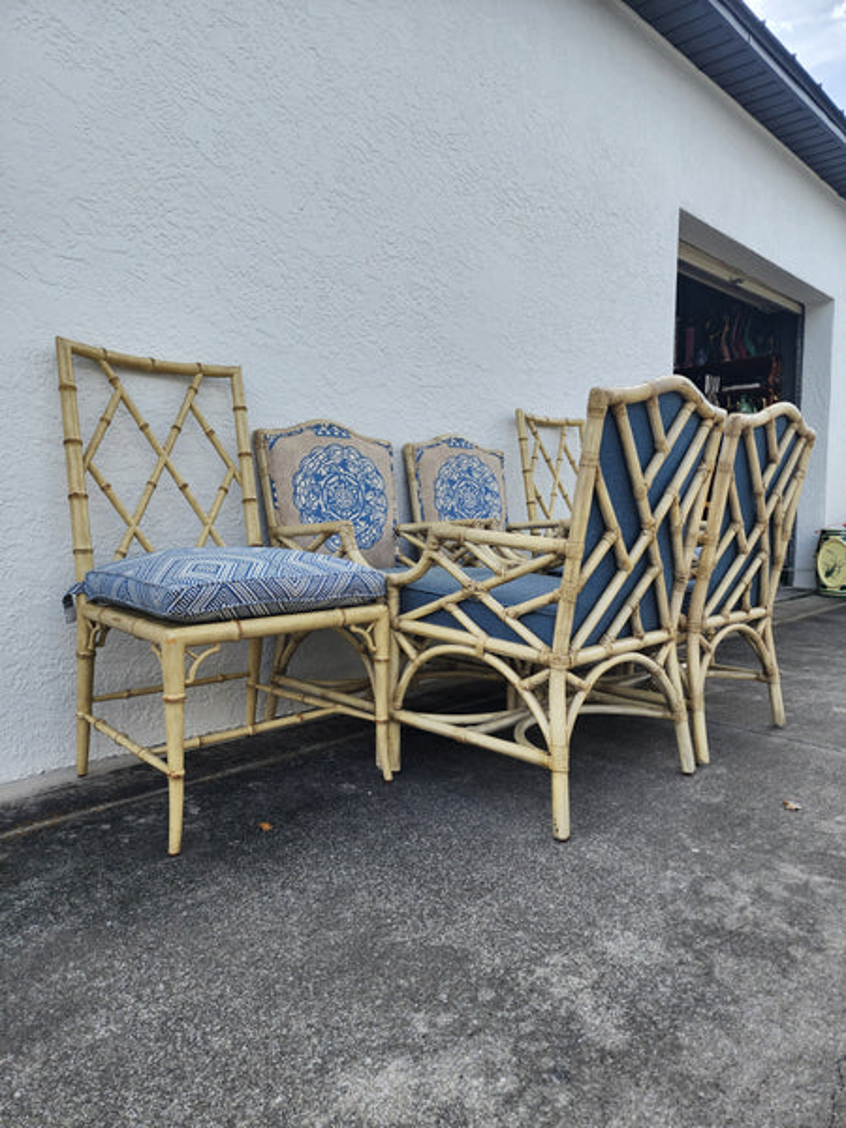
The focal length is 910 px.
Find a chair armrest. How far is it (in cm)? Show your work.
Pixel: (482, 551)
Opposite edges: (388, 578), (566, 549)
Apparent size = √((566 − 388)² + (578 − 549)²) = 180 px
True size ≈ 33.6 cm
Depth = focal length × true size ÷ apparent size = 910 × 33.6 ÷ 180 = 169.9 cm
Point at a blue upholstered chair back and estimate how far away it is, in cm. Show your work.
Pixel: (600, 538)
Opposite edges: (495, 636), (720, 414)
Apparent size = √((720 − 495)² + (636 − 414)²) = 316 px
True size ≈ 57.6 cm
Depth = focal length × true size ÷ apparent size = 910 × 57.6 ÷ 316 = 165.9 cm
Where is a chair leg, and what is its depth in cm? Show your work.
Pixel: (173, 737)
Opposite edges: (173, 642), (175, 852)
Apparent size = √((175 − 173)² + (852 − 642)²) = 210 px
True size ≈ 33.5 cm
Depth = focal length × true size ÷ apparent size = 910 × 33.5 ÷ 210 = 145.2 cm
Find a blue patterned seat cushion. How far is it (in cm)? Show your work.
Pixel: (230, 581)
Opposite edges: (72, 589), (384, 581)
Apparent size = √((384 − 72)² + (589 − 581)²) = 312 px
True size ≈ 52.4 cm
Depth = focal length × true size ÷ apparent size = 910 × 52.4 ÷ 312 = 152.8 cm
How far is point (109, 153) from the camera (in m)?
1.840
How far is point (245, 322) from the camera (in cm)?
209.1
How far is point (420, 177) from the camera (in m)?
2.484
